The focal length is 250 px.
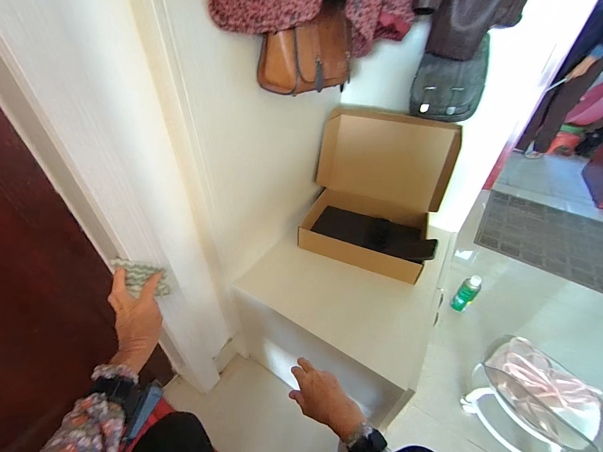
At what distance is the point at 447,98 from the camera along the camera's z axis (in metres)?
0.612

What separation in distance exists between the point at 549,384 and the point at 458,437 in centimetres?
34.5

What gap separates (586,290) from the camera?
1465 mm

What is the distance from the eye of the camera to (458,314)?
111.3 centimetres

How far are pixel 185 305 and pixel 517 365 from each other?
0.950 m

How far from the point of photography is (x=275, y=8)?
398 mm

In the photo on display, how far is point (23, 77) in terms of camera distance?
277mm

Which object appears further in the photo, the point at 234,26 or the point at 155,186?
the point at 155,186

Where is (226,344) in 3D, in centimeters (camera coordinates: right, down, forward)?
(-27.9, 44.0, 94.4)

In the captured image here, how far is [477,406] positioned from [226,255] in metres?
0.893

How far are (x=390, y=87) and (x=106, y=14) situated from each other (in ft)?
2.317

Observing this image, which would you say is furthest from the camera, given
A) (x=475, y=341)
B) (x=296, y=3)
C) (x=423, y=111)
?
(x=475, y=341)

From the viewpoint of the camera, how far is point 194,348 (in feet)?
2.288

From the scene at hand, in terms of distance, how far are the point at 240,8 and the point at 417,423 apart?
4.282 ft

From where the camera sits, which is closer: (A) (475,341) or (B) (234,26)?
(B) (234,26)

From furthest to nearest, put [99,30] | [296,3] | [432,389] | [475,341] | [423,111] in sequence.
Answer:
[475,341] > [432,389] > [423,111] > [296,3] > [99,30]

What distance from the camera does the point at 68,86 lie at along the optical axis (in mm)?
312

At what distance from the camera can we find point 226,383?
0.903 meters

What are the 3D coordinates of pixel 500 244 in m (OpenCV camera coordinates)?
(1.275, 0.116, 1.620)

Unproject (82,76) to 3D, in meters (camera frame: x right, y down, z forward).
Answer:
(-0.280, -0.192, 0.324)

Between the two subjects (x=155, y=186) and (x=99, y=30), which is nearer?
(x=99, y=30)

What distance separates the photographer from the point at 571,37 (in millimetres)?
1492

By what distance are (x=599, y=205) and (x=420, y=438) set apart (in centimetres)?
217.4
